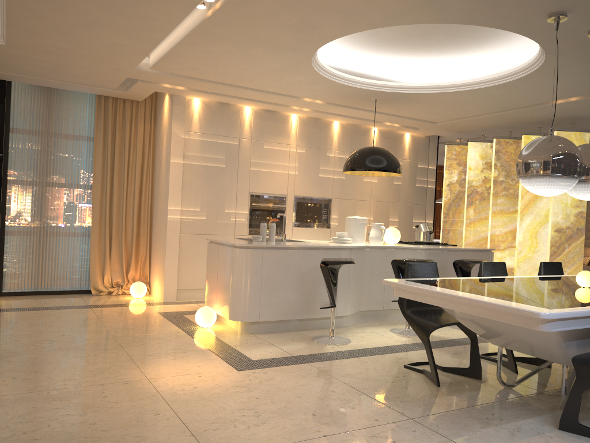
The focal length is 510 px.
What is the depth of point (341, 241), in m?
5.995
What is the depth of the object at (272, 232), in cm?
547.5
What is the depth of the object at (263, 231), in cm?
542.2
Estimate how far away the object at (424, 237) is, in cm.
691.6
